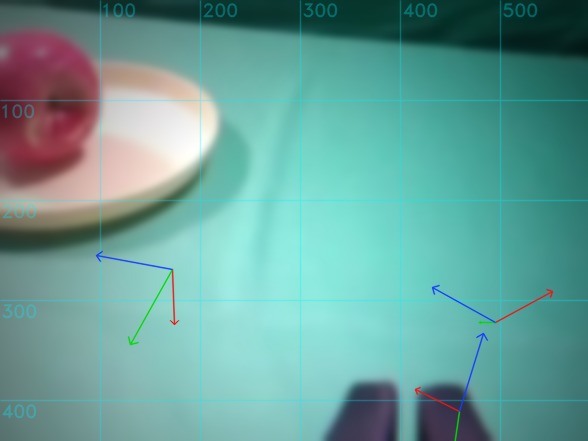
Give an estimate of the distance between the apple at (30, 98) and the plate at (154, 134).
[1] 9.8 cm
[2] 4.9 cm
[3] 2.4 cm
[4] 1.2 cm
[1] 9.8 cm
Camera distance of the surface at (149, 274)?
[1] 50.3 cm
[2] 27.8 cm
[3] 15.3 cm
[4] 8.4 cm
[1] 50.3 cm
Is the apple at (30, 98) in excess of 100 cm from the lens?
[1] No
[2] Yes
[1] No
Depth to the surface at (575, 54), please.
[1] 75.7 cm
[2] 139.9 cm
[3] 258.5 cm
[1] 75.7 cm
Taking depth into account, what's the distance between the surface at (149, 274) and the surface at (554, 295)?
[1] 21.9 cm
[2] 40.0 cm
[1] 21.9 cm
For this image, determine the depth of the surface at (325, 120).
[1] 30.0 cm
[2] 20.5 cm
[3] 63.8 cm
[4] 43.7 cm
[3] 63.8 cm
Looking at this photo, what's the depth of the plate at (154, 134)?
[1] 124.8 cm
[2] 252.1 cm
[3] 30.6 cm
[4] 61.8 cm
[4] 61.8 cm
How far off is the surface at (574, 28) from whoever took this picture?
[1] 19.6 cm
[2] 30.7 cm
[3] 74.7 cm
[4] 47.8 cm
[3] 74.7 cm
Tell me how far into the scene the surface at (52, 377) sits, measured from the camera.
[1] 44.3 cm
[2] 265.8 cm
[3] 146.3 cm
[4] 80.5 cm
[1] 44.3 cm
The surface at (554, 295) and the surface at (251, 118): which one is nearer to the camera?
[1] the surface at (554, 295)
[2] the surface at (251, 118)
[1] the surface at (554, 295)
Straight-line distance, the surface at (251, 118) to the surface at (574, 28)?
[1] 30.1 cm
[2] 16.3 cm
[1] 30.1 cm
